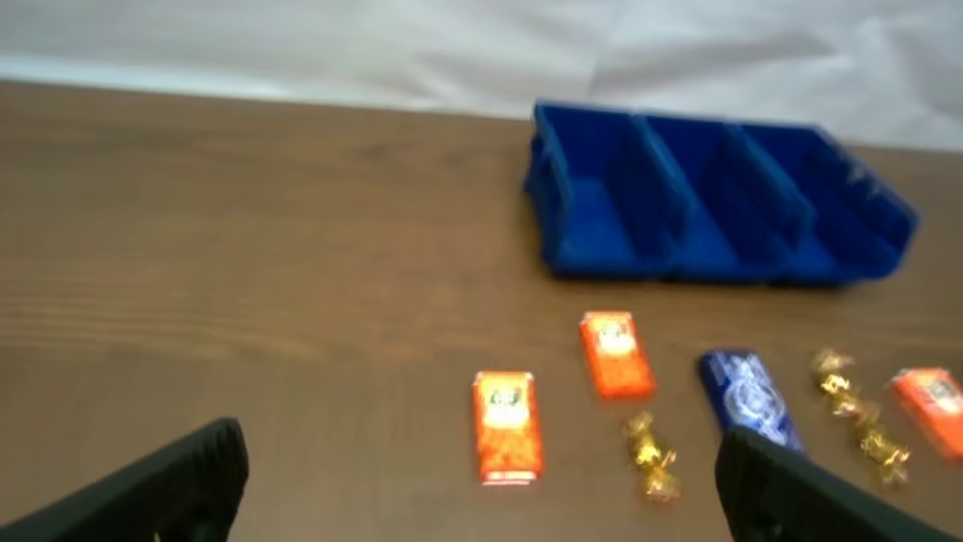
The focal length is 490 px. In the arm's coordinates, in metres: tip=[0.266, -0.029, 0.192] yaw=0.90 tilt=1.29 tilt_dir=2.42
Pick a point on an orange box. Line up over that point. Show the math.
Orange box: pixel (506, 426)
Going straight down, the gripper lands: below the picture
Gap right in the picture ≈ 0.042 m
Gap up in the picture ≈ 0.109 m
Picture right, in the arm's axes = (cos(yaw), sin(yaw)) = (cos(0.90), sin(0.90)) = (0.622, 0.783)
Picture up, in the arm's axes = (-sin(yaw), cos(yaw)) = (-0.783, 0.622)
Move = gap right · picture right + gap up · picture up = 0.042 · (0.622, 0.783) + 0.109 · (-0.783, 0.622) = (-0.059, 0.101) m
Target = tip + move = (0.266, -0.029) + (-0.059, 0.101) = (0.207, 0.072) m
Length of the move = √((-0.059)² + 0.101²) = 0.117 m
Already lined up (within 0.02 m)? 0.117 ≥ 0.02, so no
